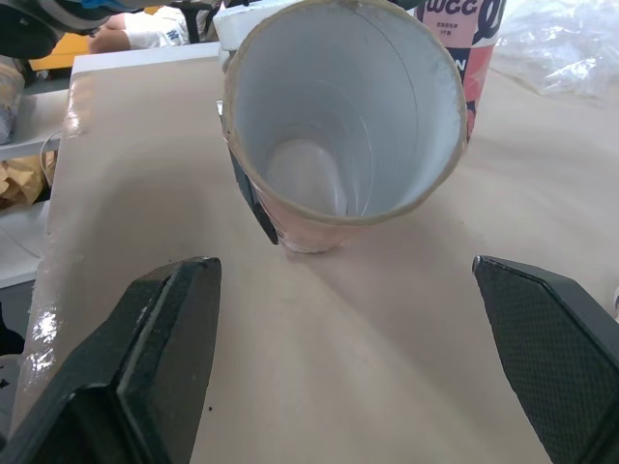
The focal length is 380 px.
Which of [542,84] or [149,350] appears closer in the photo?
[149,350]

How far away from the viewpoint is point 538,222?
0.26 metres

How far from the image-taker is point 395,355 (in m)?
0.18

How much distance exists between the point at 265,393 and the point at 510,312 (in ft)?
0.37

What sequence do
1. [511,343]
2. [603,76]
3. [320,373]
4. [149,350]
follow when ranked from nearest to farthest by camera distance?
[149,350] → [511,343] → [320,373] → [603,76]

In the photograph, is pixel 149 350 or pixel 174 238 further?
pixel 174 238

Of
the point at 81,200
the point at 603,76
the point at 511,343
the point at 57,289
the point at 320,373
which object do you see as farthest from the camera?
the point at 603,76

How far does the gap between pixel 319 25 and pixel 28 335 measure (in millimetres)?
197

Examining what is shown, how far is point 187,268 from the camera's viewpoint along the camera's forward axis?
0.257 feet

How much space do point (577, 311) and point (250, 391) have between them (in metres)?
0.13

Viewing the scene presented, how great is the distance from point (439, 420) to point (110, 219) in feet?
0.77

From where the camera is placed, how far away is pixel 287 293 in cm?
20.7

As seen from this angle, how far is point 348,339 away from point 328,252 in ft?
0.21

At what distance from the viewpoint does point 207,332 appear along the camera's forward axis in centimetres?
8.4

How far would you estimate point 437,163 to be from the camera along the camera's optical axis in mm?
108

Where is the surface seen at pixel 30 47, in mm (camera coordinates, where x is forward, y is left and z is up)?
(268, 198, 132)

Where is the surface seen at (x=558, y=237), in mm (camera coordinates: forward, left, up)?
(242, -161, -2)

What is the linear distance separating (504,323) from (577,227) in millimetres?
211

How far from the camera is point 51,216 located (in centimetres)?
26.8

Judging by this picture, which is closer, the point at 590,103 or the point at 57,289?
the point at 57,289

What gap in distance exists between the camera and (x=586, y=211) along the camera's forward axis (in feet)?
0.87

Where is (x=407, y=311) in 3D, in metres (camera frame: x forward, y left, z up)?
(0.197, -0.051, -0.041)

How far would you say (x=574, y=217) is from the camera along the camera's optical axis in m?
0.26
